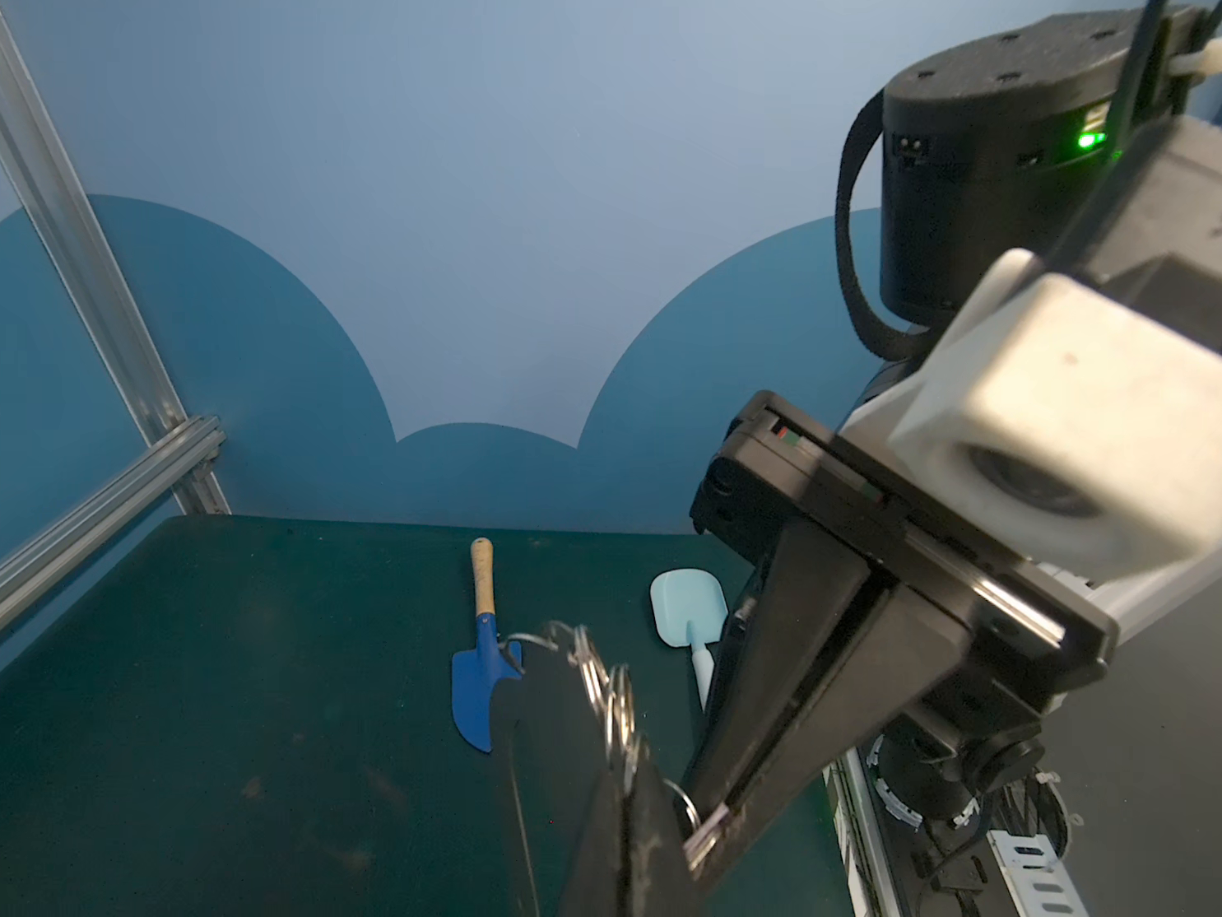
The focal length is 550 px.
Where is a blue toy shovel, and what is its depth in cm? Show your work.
Location: (481, 664)
Edge pixels: (485, 539), (485, 751)
Size in pixels = 751 - 539 = 212 px
Physical size: about 19.7 cm
Depth = focal length * physical size / size in pixels = 550 * 19.7 / 212 = 51.1 cm
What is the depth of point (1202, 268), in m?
0.066
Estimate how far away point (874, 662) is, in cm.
12.5
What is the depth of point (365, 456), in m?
0.648
